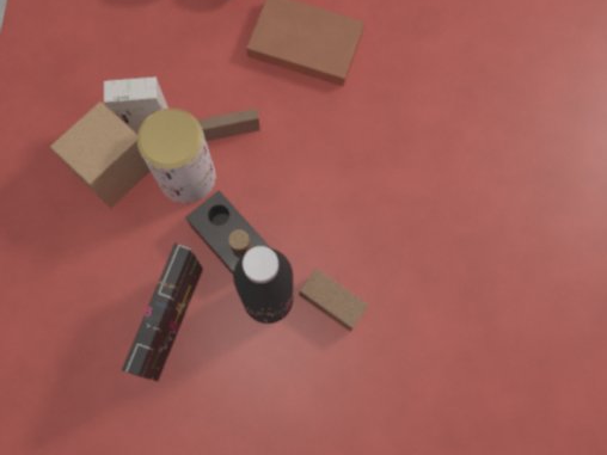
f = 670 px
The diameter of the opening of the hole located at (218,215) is 0.024 m.
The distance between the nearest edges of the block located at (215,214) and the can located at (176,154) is 0.014 m.
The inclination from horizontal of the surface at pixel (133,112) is 90°.
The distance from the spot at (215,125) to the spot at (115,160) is 0.126 m.
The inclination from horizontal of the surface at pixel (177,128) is 0°.
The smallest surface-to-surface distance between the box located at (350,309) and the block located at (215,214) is 0.054 m.
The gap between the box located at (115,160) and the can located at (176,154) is 0.008 m.
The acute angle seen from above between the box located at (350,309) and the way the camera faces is 57°.
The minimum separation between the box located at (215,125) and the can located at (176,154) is 0.008 m.
